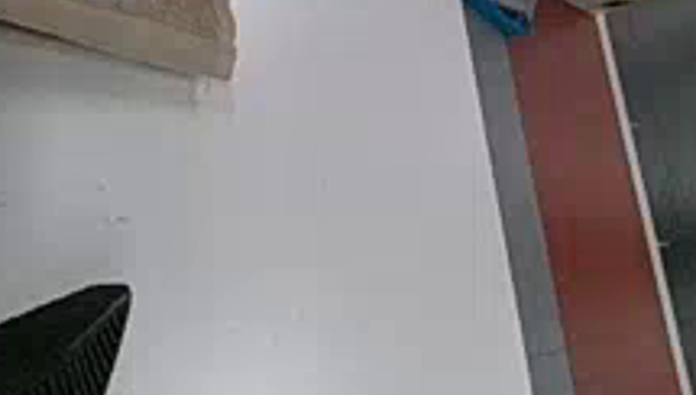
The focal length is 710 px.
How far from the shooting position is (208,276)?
0.296 m

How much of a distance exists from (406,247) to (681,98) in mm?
3809

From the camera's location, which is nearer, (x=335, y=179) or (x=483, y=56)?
(x=335, y=179)

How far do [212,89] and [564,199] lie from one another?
7.279ft

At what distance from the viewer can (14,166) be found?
0.248m

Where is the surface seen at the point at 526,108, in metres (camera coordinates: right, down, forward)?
(0.608, -0.304, 2.349)

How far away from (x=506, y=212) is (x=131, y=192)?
1.880m

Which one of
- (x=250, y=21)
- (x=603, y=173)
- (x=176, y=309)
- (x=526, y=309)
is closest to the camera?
(x=176, y=309)

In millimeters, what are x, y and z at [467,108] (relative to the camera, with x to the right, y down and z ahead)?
(82, -61, 471)

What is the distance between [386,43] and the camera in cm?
41.9

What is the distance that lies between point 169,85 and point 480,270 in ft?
0.746

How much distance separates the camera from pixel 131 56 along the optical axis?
27.5 cm

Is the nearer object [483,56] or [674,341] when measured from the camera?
[483,56]

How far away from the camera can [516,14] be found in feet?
7.307

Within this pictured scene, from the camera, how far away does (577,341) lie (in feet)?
7.288

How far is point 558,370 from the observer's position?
2.084 meters

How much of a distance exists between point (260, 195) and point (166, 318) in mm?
72

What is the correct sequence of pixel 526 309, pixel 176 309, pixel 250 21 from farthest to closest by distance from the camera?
pixel 526 309, pixel 250 21, pixel 176 309

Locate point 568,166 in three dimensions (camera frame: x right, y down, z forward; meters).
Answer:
(0.789, -0.111, 2.475)

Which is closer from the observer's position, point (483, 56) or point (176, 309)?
point (176, 309)

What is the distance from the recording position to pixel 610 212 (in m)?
2.649

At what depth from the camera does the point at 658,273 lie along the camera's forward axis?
9.316 ft

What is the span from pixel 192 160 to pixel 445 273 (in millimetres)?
174
